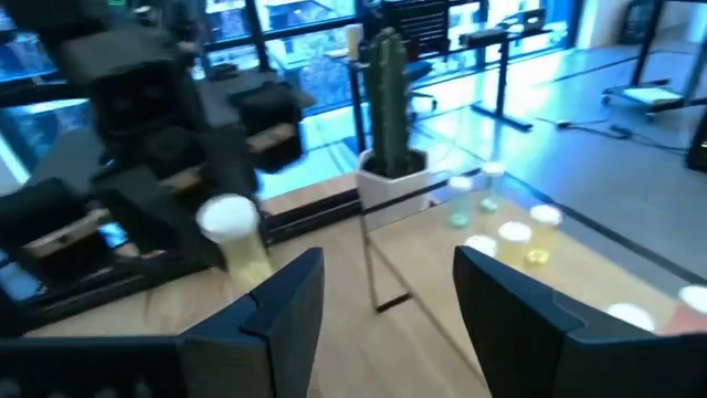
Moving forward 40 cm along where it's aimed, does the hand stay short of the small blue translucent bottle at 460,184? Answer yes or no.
No.
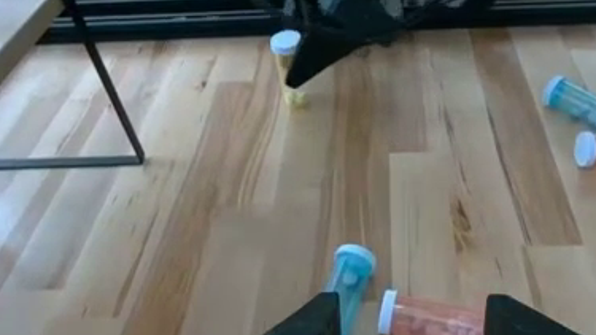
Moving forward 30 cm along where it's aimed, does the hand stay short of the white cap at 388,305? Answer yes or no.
No.
